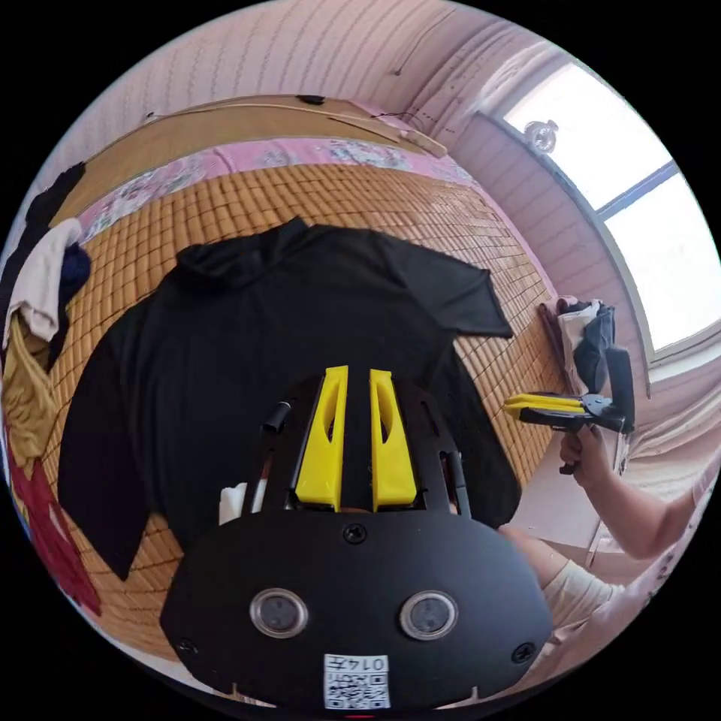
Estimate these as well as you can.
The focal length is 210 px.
Question: Need the farther of the point at (372, 198) and the point at (502, 507) from the camera.
Answer: point at (372, 198)

Question: Distance from the point at (365, 298) to the point at (345, 322) (mm)? No need to be exact. Number only.
Answer: 47

Question: Camera distance of the point at (428, 462) (mm)? No need to be exact. Number only.
Answer: 70

Question: Given 600 mm, is the point at (505, 469) nearer the camera than that? Write 1 for yes and 0 for no.
Answer: 1

Question: Which is the far one, the point at (226, 381) or the point at (345, 322)?
Answer: point at (345, 322)

Question: Could you estimate how far the point at (365, 298) is from the camera (mm)? No need to be exact. Number only.
Answer: 272

Question: What's the straight distance from the point at (505, 469) over to the point at (428, 462) (mm)? No need to be exact. Number only.
Answer: 358

Question: What distance is there between the point at (502, 507) and the point at (372, 198) (mm)? No need to be exact. Number only.
Answer: 656

